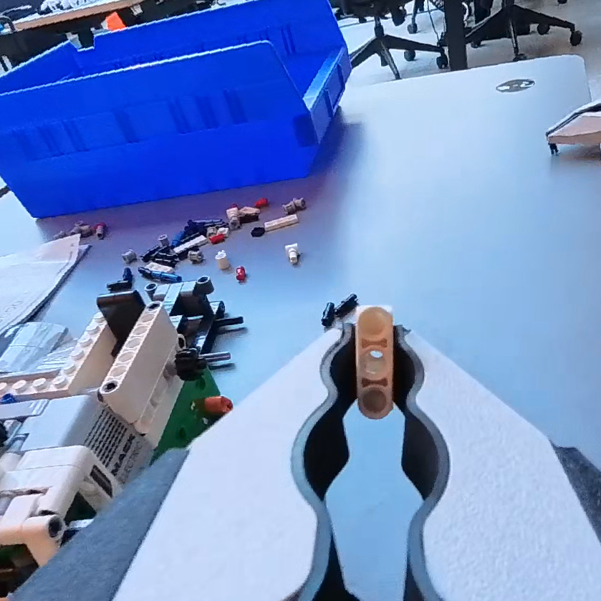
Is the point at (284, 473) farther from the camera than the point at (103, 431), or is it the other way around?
The point at (103, 431)
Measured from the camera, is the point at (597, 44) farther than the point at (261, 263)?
Yes
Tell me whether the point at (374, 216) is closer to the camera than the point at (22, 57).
Yes
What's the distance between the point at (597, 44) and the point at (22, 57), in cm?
287.8cm
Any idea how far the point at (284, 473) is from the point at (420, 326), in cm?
21.7cm
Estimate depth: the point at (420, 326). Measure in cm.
29.5cm
